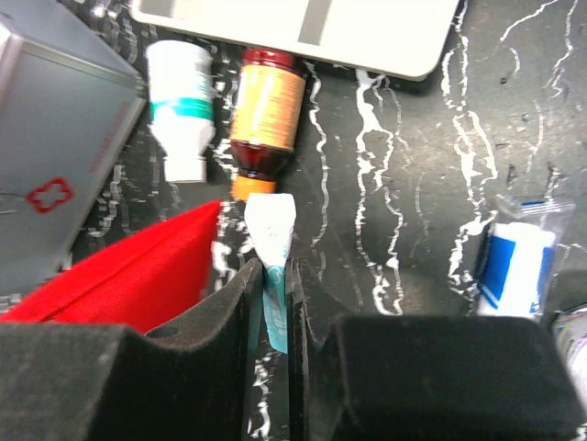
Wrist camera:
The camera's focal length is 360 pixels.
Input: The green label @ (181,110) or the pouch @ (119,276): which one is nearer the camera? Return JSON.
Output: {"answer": "pouch"}
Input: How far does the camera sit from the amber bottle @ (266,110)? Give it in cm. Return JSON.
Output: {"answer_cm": 23.2}
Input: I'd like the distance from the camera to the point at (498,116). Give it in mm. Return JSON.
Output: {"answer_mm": 217}
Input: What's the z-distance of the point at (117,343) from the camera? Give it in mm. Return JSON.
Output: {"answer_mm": 32}
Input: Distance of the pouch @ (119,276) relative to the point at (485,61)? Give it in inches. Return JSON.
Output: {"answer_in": 9.3}
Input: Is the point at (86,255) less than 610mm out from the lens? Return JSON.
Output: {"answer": true}
